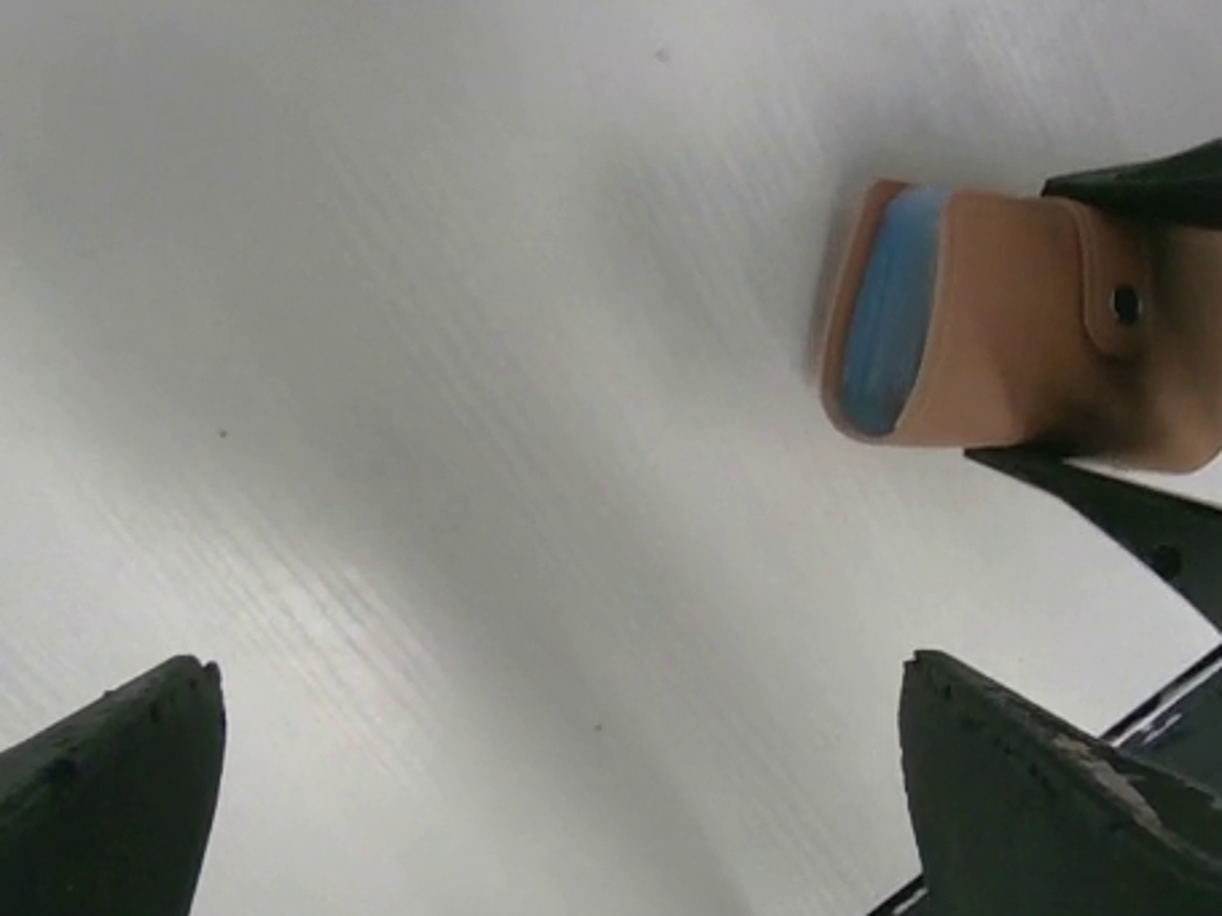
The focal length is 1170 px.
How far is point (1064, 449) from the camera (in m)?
0.290
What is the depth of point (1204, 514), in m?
0.235
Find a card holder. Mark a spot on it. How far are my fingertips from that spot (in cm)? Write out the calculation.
Where the fingertips would meet: at (556, 673), depth ≈ 14.9 cm
Card holder: at (1056, 323), depth ≈ 27.5 cm
Forward = object depth − fingertip depth = 27.5 − 14.9 = 12.6 cm
Right of the fingertips ≈ 11.7 cm
Down from the fingertips ≈ -6.7 cm
Distance = √(forward² + right² + down²) = √(12.6² + 11.7² + (-6.7)²) = 18.5 cm
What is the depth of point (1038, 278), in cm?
27.2
